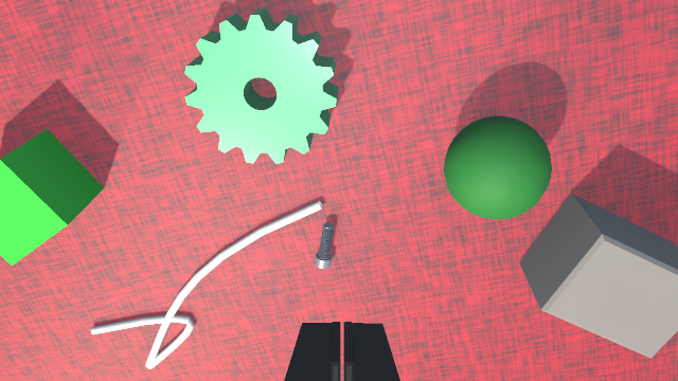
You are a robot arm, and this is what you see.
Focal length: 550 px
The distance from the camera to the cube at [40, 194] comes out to 8.4 inches.
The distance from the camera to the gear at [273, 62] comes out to 8.0 inches.
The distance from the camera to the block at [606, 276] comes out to 8.3 inches.
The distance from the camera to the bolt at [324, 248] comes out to 9.8 inches.
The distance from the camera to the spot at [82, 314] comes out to 11.0 inches.
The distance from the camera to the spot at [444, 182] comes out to 9.4 inches.
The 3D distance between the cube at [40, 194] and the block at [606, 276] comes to 8.7 inches.
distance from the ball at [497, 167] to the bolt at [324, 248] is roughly 3.5 inches
